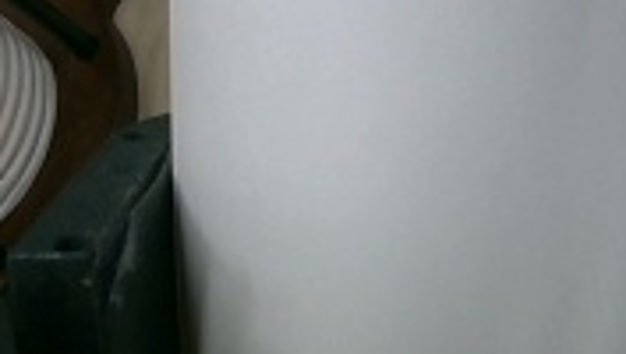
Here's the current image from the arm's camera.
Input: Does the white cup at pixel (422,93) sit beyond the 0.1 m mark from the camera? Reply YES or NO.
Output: NO
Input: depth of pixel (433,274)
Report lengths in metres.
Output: 0.063 m
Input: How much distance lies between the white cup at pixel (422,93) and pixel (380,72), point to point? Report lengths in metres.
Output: 0.004 m
